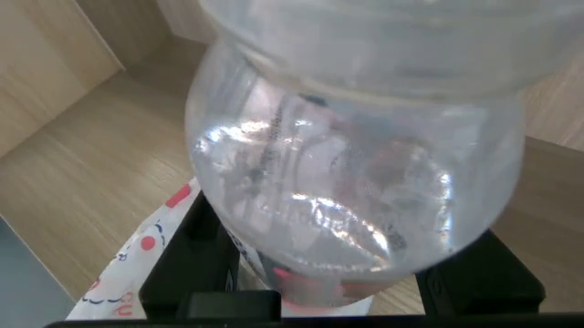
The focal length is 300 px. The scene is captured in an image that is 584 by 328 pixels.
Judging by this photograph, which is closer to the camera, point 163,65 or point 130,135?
point 130,135

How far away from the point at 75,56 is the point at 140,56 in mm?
118

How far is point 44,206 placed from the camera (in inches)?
17.38

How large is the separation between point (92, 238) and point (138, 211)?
0.212ft

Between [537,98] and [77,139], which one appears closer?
[537,98]

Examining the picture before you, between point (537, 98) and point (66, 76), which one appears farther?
point (66, 76)

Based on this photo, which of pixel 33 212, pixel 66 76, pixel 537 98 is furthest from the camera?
pixel 66 76

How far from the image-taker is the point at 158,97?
58.0 centimetres

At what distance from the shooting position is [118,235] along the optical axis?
39.4 cm

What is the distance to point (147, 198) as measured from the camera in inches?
16.80

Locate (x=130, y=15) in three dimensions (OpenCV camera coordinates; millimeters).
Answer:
(-317, -293, 587)

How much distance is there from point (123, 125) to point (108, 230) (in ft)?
0.712

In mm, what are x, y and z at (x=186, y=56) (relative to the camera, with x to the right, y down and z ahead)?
(-231, -236, 660)

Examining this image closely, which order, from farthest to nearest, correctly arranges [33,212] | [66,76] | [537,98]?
[66,76] > [33,212] > [537,98]

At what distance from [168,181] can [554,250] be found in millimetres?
482

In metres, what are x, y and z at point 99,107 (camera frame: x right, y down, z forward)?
(-0.376, -0.107, 0.579)

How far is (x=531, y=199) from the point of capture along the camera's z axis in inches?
13.67

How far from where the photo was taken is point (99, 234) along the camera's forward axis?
1.306 feet

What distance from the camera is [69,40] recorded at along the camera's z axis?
21.11 inches

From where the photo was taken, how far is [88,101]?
0.595m

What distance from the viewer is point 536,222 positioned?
0.329 meters

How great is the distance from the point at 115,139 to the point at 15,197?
167 mm

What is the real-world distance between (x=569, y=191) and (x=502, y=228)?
0.334 feet
